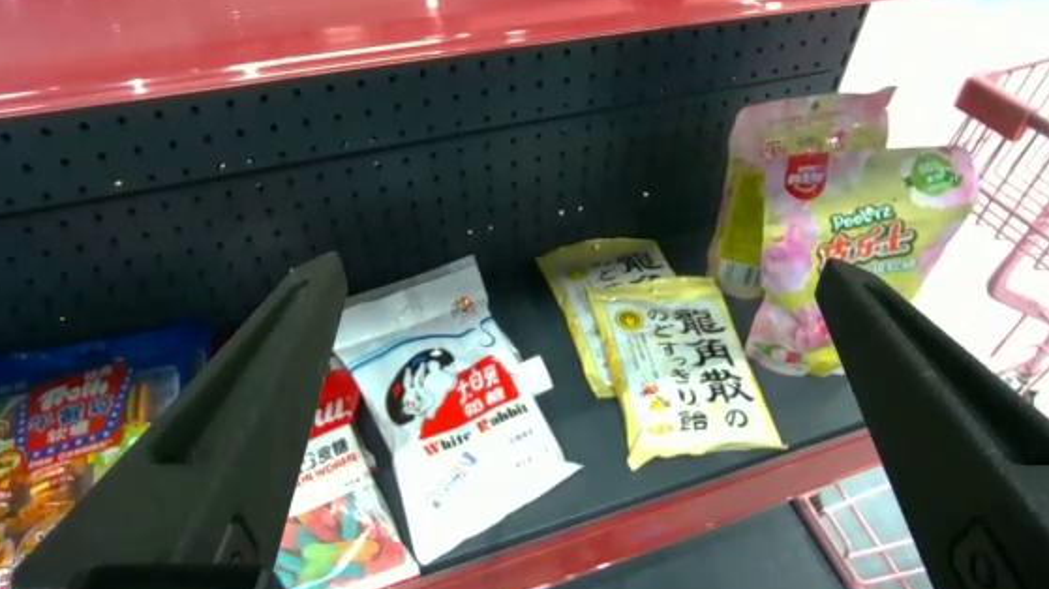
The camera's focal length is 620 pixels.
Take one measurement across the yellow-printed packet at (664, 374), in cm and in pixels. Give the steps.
Real span ≈ 12.5 cm
Edge pixels: (613, 386), (743, 356)
Span in the image = √((743 - 613)² + (386 - 356)²) = 133 px
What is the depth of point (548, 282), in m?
0.637
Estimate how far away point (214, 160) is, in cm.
49.0
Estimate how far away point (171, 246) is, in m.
0.522
